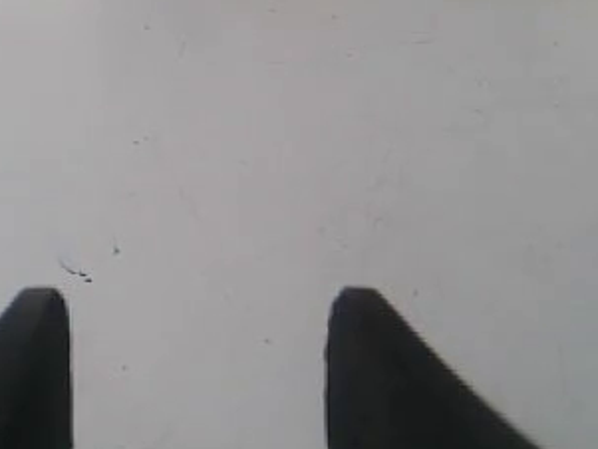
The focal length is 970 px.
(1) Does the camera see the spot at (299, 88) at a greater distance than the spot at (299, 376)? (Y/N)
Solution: Y
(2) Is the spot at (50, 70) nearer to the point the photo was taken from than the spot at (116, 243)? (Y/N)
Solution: N
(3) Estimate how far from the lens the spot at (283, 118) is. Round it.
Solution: 0.40 meters
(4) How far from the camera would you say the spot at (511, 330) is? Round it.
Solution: 0.33 meters
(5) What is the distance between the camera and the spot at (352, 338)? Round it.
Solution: 0.11 meters
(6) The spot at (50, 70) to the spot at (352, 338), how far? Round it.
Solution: 0.34 meters
